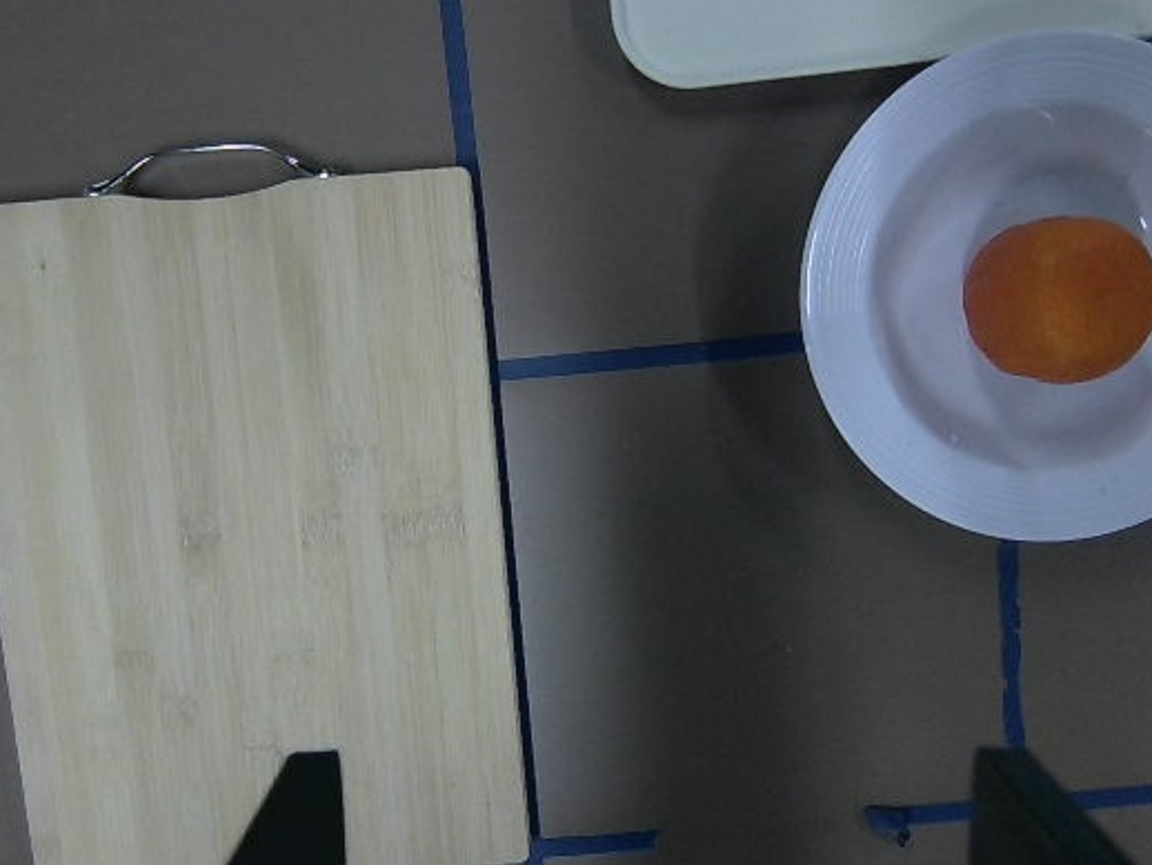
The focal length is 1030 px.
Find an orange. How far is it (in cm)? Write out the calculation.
Position in the image: (1059, 290)
Edge pixels: (1061, 216), (1061, 383)
Span in pixels = 383 - 216 = 167 px
Actual span ≈ 6.8 cm
Depth = focal length * actual span / span in pixels = 1030 * 6.8 / 167 = 41.9 cm
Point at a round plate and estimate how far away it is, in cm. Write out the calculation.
Position in the image: (1019, 130)
Edge pixels: (1037, 34), (1037, 539)
Span in pixels = 539 - 34 = 505 px
Actual span ≈ 22.0 cm
Depth = focal length * actual span / span in pixels = 1030 * 22.0 / 505 = 44.9 cm
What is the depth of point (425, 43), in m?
0.47
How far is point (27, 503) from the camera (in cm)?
48.3
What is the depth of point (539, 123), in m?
0.48
